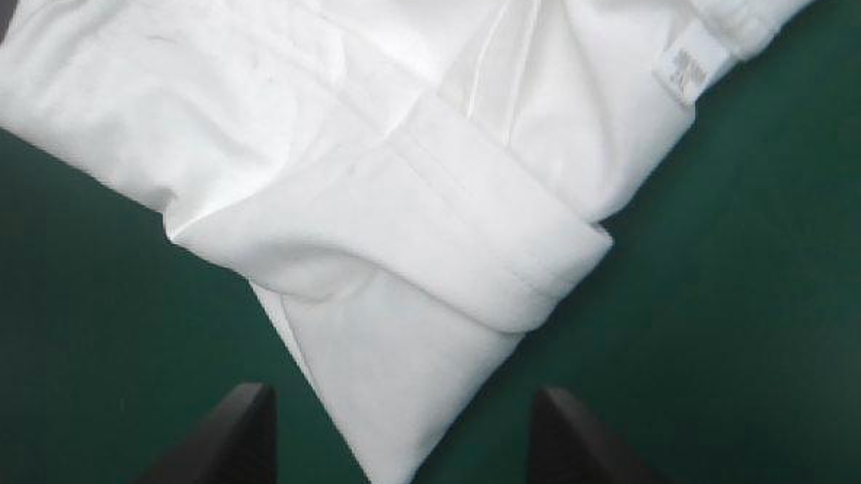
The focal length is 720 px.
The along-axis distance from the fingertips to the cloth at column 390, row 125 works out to 12.5 centimeters.
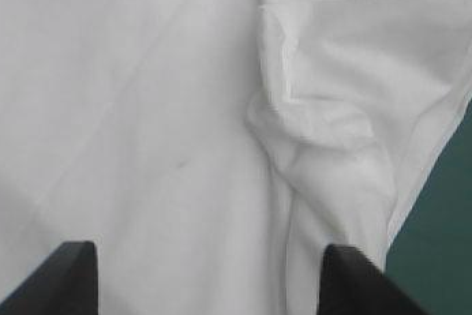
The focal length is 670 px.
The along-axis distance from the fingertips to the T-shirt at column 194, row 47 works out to 21.0 centimeters.
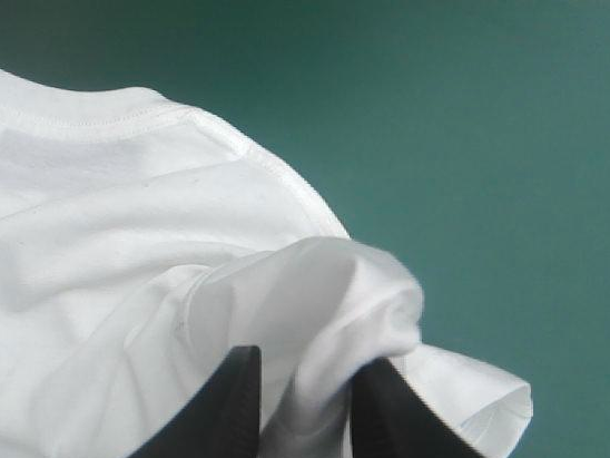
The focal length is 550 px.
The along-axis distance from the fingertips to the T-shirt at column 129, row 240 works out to 12.2 centimeters.
